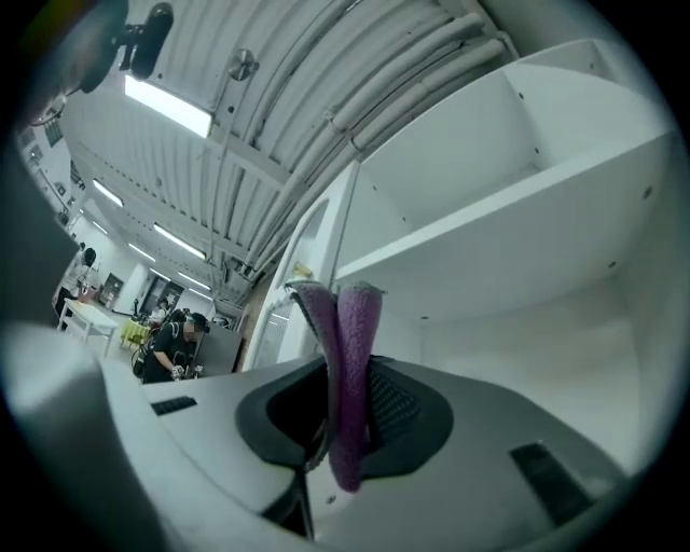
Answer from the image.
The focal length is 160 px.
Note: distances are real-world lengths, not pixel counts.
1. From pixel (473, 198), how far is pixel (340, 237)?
Roughly 373 mm
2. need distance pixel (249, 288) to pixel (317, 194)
Roughly 3346 mm
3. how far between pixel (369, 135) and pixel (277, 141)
Roughly 953 mm
